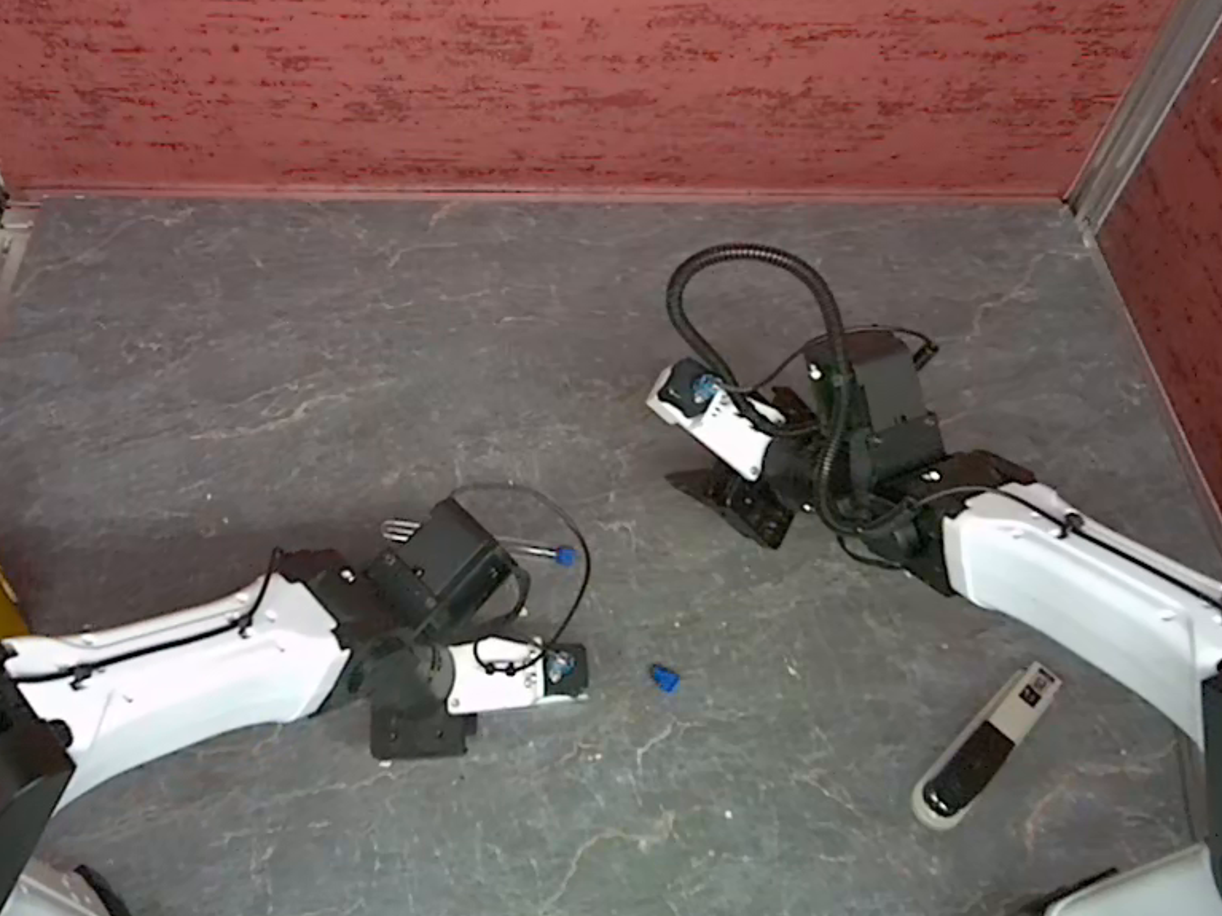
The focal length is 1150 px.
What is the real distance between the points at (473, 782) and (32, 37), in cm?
78.7
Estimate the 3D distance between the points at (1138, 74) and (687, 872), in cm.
86.1
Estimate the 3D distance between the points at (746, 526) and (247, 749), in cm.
41.0
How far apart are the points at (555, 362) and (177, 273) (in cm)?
39.8
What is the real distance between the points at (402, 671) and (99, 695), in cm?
21.7
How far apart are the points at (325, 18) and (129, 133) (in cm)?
26.6
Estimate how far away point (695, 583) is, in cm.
96.0
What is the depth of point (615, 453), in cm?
103.8
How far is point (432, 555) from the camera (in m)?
0.697
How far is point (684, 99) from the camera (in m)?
1.154
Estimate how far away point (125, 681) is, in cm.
50.4
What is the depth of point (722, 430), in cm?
78.7
